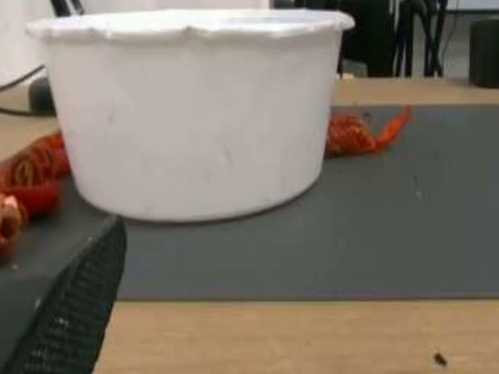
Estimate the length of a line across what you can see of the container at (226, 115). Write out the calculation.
Actual size ≈ 17.3 cm
Edges: (58, 117), (328, 115)
Size in the image = √((328 − 58)² + (117 − 115)²) = 270 px
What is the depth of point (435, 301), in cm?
21.6
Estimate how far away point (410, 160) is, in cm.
39.4
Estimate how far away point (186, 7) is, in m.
0.74
